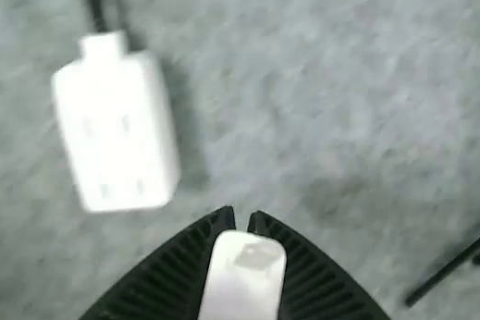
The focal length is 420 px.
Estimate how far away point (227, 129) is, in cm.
15.4
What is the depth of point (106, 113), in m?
0.130
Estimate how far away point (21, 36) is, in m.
0.140
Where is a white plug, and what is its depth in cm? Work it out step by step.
Position in the image: (111, 94)
Opposite edges: (101, 34), (130, 208)
Apparent size = √((130 − 101)² + (208 − 34)²) = 176 px
Physical size ≈ 5.7 cm
Depth = focal length × physical size ÷ apparent size = 420 × 5.7 ÷ 176 = 13.6 cm
